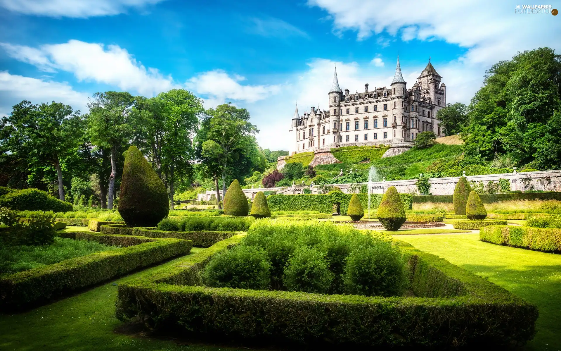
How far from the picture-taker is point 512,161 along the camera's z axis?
111 ft

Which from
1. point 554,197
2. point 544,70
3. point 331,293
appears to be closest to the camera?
point 331,293

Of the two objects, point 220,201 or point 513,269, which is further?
point 220,201

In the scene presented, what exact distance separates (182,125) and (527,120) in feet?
120

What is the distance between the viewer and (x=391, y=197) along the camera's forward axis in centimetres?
1662

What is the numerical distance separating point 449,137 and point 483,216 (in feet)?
138

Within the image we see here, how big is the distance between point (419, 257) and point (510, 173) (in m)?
28.0

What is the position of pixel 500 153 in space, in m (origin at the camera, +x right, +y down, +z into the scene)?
(25.52, -2.59, 37.41)

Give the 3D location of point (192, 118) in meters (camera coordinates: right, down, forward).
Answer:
(-9.77, -6.30, 35.75)

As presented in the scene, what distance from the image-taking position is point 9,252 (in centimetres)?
781

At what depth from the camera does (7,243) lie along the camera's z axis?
27.5 feet

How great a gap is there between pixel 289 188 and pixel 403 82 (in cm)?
3747

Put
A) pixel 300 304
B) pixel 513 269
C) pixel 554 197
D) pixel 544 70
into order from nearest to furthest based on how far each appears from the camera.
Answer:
1. pixel 300 304
2. pixel 513 269
3. pixel 554 197
4. pixel 544 70

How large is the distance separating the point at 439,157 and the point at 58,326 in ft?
175

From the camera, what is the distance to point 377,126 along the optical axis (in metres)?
68.0

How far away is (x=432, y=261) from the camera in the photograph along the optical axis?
274 inches

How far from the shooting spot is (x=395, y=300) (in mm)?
4492

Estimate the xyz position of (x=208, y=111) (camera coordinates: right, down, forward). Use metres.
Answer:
(-9.23, -8.22, 41.12)

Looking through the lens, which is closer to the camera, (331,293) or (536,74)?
(331,293)

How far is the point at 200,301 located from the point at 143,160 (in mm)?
12085

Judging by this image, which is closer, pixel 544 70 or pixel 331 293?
pixel 331 293

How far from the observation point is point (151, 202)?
589 inches

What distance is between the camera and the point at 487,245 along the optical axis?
41.7 feet
